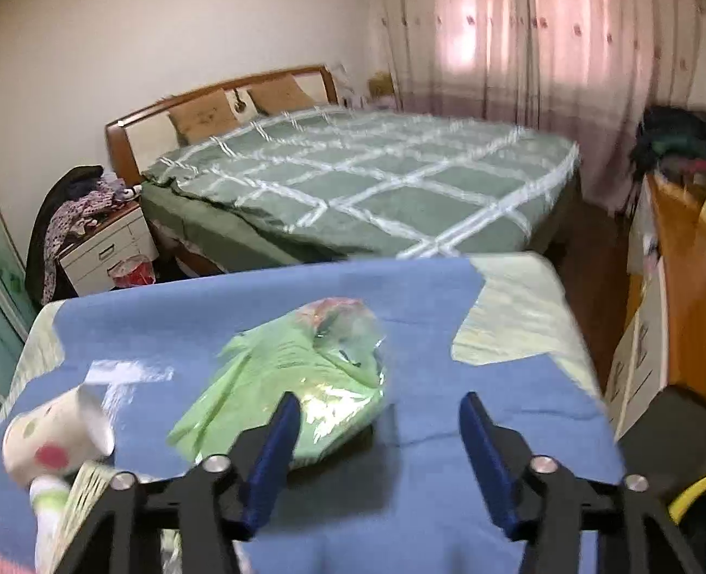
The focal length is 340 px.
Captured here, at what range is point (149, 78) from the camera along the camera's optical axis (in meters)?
1.592

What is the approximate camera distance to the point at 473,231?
0.696m

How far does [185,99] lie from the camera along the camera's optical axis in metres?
1.819

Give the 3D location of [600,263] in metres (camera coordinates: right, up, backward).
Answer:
(1.480, 0.182, -1.615)

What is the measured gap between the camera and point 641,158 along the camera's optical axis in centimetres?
134.0

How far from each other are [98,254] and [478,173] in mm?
1912

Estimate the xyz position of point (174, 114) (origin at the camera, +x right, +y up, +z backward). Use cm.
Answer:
(-117.6, 114.6, -175.2)

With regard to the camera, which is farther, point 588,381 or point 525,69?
point 525,69

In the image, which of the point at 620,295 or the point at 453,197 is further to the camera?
the point at 620,295

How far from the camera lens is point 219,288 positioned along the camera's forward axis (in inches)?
11.12

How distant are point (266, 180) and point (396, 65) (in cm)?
243.2

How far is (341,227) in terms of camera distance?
0.771 meters

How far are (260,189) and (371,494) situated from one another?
1.099 metres

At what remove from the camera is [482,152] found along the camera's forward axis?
4.121 feet

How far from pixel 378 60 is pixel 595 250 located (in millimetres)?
2639

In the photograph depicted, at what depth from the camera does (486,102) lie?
2377 mm

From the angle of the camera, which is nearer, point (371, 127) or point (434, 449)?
point (434, 449)

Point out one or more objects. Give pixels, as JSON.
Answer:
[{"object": "green bag", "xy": [296, 384]}]
